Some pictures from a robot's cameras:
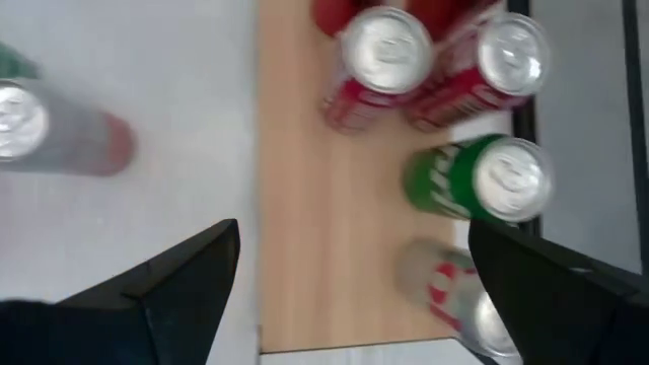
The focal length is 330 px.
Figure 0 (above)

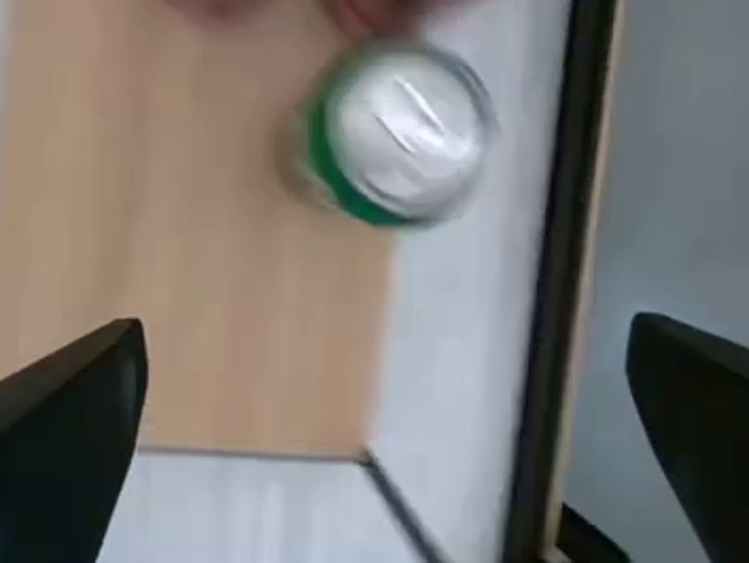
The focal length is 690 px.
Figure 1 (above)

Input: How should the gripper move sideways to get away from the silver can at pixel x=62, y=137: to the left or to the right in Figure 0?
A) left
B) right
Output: B
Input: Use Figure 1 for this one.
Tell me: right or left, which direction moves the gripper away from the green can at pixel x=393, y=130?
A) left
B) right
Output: A
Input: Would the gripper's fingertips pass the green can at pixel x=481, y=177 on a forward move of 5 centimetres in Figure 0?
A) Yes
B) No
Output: B
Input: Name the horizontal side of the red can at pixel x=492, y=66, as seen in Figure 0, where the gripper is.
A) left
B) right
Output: A
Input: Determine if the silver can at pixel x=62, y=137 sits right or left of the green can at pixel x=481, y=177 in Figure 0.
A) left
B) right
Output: A
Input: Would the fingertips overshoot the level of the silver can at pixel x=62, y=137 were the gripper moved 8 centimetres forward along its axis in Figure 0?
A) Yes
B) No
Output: B
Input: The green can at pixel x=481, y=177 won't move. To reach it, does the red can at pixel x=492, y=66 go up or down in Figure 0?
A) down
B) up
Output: A
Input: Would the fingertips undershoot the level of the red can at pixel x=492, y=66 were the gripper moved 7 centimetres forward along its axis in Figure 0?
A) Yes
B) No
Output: A
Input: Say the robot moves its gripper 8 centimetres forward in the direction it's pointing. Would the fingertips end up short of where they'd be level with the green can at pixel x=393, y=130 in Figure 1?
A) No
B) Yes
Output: B
